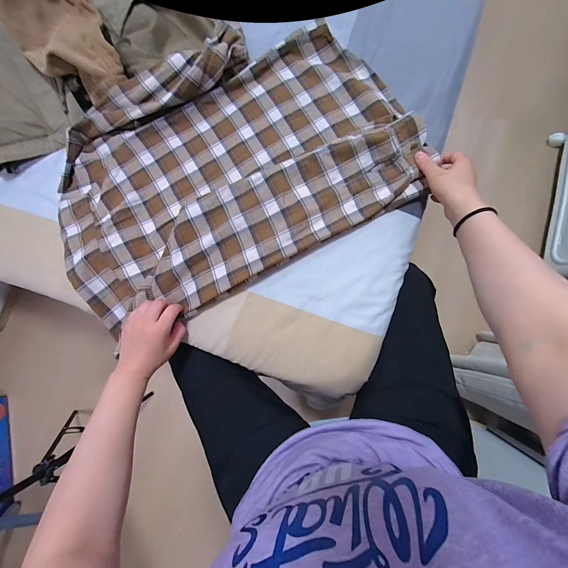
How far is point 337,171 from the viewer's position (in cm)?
48.4

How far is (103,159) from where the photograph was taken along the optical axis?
0.537 metres

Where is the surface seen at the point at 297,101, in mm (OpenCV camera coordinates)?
(26, -358, 520)

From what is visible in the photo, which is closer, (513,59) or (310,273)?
(310,273)

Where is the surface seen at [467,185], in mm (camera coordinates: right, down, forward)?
(281, -150, 406)

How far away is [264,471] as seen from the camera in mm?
428

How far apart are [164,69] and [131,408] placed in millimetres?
610

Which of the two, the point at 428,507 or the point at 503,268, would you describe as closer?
the point at 428,507

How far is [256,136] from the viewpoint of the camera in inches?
20.42

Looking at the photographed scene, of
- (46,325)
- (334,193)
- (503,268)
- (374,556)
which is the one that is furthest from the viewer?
(46,325)

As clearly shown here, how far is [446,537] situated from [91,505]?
1.181ft

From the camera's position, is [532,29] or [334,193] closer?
[334,193]

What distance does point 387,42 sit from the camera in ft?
1.733

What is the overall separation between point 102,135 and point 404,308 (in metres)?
0.679

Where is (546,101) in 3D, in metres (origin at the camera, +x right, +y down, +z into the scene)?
(1.054, -0.733, 1.066)

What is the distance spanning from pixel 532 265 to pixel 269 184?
394mm

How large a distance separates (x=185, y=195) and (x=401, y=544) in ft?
1.839

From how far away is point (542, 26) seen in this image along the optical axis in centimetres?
112.8

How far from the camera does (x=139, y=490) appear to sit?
111.9 centimetres

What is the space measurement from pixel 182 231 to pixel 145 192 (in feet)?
0.427

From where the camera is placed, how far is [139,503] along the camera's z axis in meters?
1.107

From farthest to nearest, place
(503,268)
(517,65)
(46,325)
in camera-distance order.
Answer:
(46,325) > (517,65) > (503,268)

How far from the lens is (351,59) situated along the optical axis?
517mm
